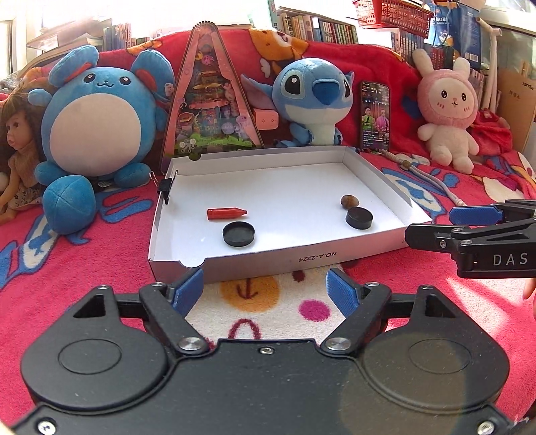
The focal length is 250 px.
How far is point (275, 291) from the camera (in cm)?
20.7
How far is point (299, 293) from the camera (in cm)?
20.7
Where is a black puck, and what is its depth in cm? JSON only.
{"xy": [359, 218], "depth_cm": 28.2}
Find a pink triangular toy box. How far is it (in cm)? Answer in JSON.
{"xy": [211, 110], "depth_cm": 36.4}
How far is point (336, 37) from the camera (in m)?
0.47
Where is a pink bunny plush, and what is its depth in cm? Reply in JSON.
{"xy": [449, 110], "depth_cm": 42.1}
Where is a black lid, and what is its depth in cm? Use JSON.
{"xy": [239, 234], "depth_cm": 25.9}
